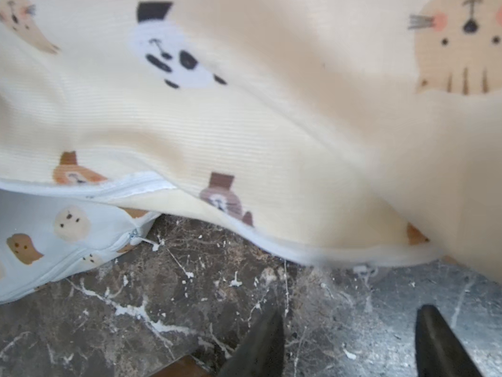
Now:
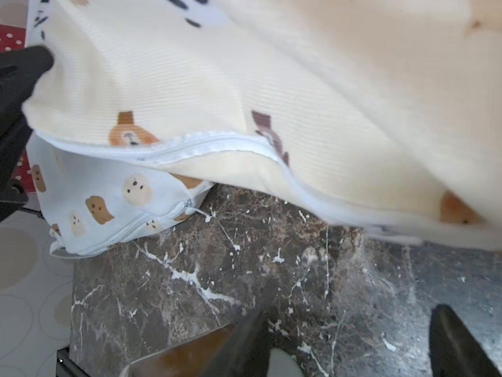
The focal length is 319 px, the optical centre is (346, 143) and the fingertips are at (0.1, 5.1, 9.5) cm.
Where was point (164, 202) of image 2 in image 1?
[105, 235]
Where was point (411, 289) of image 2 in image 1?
[368, 298]
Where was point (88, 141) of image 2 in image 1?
[31, 180]
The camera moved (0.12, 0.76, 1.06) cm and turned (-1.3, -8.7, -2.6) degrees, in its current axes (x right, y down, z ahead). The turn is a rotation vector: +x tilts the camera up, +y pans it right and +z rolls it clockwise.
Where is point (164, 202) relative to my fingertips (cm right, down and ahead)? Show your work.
Match in image 1: (105, 235)
Lens distortion: small
With the camera's turn undone = (105, 235) rotated by (1.3, 8.7, 2.6) degrees = (172, 210)
Parallax in x = 172 - 164 = 8 px, too small to triangulate
Depth ~ 29.9 cm
Right of the camera ~ -17.1 cm
Down from the camera ~ 5.2 cm
Offset = (right, down, depth) - fingertips = (-17.1, 5.2, 29.9) - (0.1, 5.1, 9.5) = (-17.2, 0.1, 20.4) cm
Between the fingers? no
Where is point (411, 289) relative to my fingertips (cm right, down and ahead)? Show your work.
Match in image 1: (368, 298)
Lens distortion: small
With the camera's turn undone = (368, 298) rotated by (1.3, 8.7, 2.6) degrees = (410, 294)
Parallax in y = 294 - 289 = 5 px, too small to triangulate
Depth ~ 18.2 cm
Right of the camera ~ 3.7 cm
Down from the camera ~ 7.8 cm
Offset = (right, down, depth) - fingertips = (3.7, 7.8, 18.2) - (0.1, 5.1, 9.5) = (3.6, 2.7, 8.7) cm
Between the fingers? no
